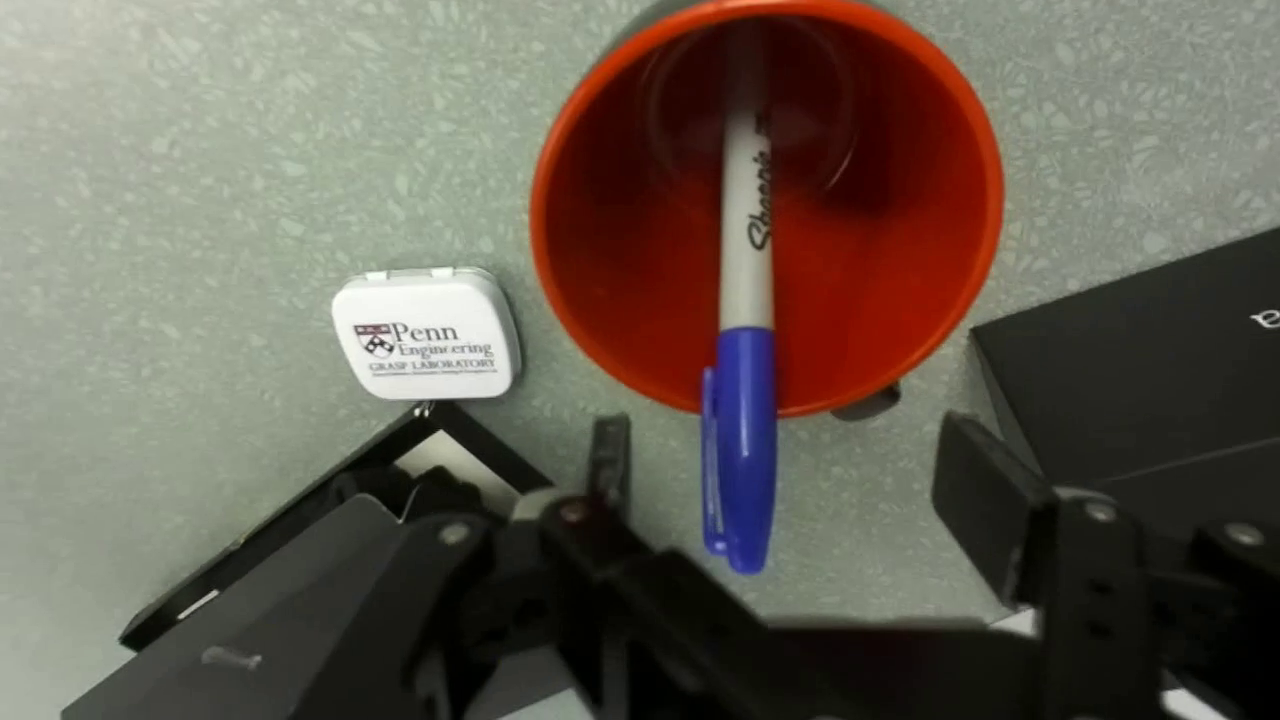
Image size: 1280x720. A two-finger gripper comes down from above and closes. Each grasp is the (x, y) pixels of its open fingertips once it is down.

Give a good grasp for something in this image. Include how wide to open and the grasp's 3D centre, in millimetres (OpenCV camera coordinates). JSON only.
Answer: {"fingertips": [[313, 280], [549, 370]], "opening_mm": 87, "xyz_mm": [-74, -13, 263]}

